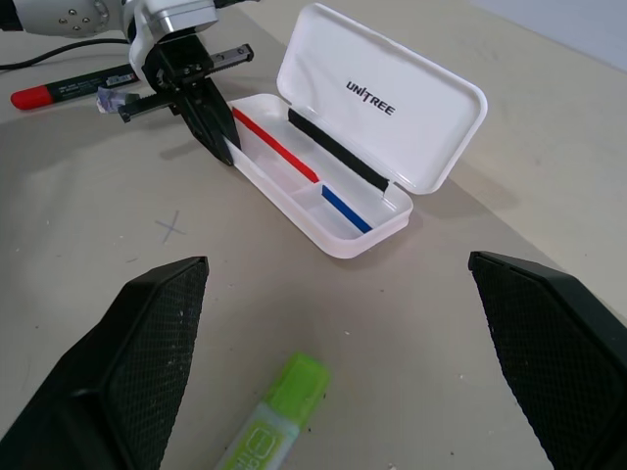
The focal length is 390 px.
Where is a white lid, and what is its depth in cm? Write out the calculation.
Pixel: (421, 115)
Edges: (347, 147), (403, 46)
Apparent size = √((403 − 347)² + (147 − 46)²) = 115 px
Real size ≈ 8.7 cm
Depth = focal length × real size / apparent size = 390 × 8.7 / 115 = 29.5 cm
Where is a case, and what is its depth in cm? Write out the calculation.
Pixel: (388, 105)
Edges: (282, 212), (408, 50)
Apparent size = √((408 − 282)² + (212 − 50)²) = 205 px
Real size ≈ 14.6 cm
Depth = focal length × real size / apparent size = 390 × 14.6 / 205 = 27.8 cm
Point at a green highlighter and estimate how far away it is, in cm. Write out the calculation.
Pixel: (262, 445)
Edges: (256, 408), (297, 436)
Apparent size = √((297 − 256)² + (436 − 408)²) = 50 px
Real size ≈ 2.5 cm
Depth = focal length × real size / apparent size = 390 × 2.5 / 50 = 19.5 cm
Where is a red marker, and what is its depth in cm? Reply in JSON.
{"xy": [83, 85], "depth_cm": 37.3}
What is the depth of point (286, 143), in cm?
34.9
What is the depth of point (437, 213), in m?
0.308
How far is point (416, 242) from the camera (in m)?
0.287
